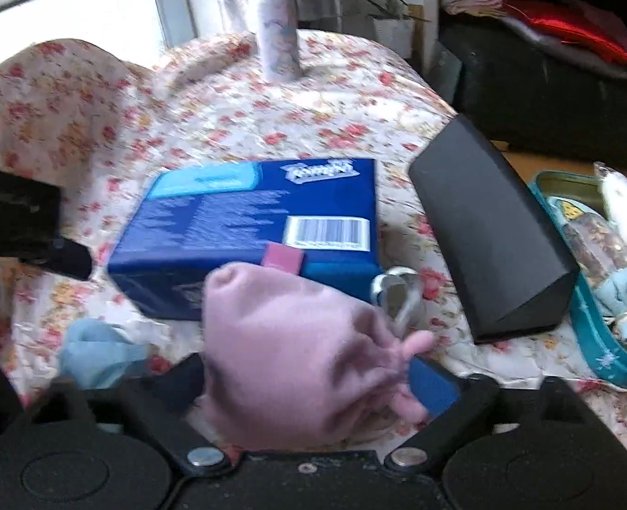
the blue tissue pack at (253, 231) camera range	17.0 cm.
direct distance the pink plush toy at (295, 362)–the blue tissue pack at (253, 231)	7.6 cm.
the point at (111, 231) camera depth	28.2 cm.
d_depth(the point at (287, 71), the point at (468, 484))	42.6 cm.
est. distance the point at (468, 484) to the point at (246, 356)	9.1 cm.
